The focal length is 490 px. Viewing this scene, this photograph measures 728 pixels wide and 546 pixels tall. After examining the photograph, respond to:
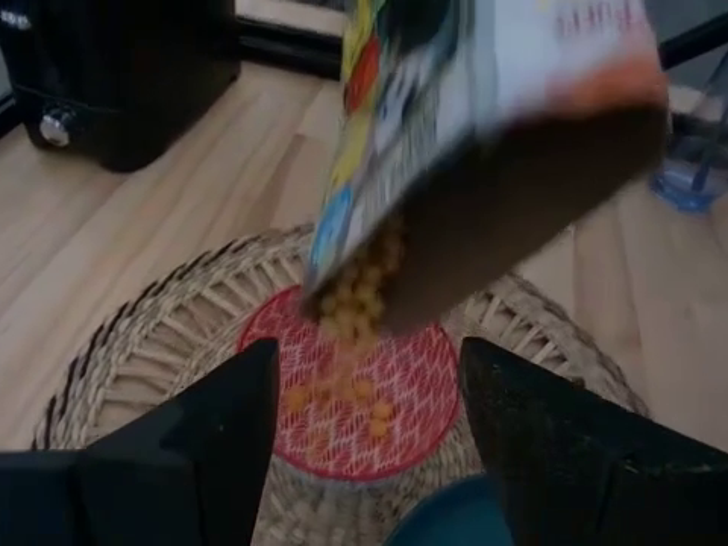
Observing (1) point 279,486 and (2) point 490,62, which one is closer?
(2) point 490,62

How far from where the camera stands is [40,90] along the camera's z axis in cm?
37.5

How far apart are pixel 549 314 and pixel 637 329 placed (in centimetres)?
7.2

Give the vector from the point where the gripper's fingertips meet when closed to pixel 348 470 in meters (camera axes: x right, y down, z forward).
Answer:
(-0.011, 0.074, 0.123)

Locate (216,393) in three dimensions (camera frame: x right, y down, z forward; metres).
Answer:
(-0.023, 0.019, 0.075)

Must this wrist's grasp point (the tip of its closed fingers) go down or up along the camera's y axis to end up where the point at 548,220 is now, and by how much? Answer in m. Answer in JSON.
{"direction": "up", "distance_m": 0.036}

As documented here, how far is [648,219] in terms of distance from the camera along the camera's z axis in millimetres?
482

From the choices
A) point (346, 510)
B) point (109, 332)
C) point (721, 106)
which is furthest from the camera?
point (721, 106)

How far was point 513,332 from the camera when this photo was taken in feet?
1.199

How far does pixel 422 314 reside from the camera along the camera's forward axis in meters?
0.215

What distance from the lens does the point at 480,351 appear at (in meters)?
0.098

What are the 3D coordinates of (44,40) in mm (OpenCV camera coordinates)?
(-233, -170, 342)

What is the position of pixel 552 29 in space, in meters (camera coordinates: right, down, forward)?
(0.047, -0.061, 0.125)

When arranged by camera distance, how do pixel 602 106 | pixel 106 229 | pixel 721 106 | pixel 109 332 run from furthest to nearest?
pixel 721 106, pixel 106 229, pixel 109 332, pixel 602 106

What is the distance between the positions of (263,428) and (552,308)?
0.335 m

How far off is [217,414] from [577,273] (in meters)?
0.402

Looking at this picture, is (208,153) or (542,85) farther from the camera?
(208,153)

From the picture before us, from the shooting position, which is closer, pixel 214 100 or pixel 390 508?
pixel 390 508

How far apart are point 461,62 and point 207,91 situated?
1.320 ft

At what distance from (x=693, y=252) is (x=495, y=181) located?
1.345ft

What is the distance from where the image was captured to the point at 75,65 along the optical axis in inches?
13.87

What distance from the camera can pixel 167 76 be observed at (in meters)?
0.412

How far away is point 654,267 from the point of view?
43.8 cm

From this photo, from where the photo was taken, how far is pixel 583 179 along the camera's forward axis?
138 mm

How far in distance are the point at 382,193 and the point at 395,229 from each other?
0.014 metres

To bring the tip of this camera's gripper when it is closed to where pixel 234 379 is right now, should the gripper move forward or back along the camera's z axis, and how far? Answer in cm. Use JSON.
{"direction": "back", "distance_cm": 3.0}

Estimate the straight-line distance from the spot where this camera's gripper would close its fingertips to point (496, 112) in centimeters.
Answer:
6.7
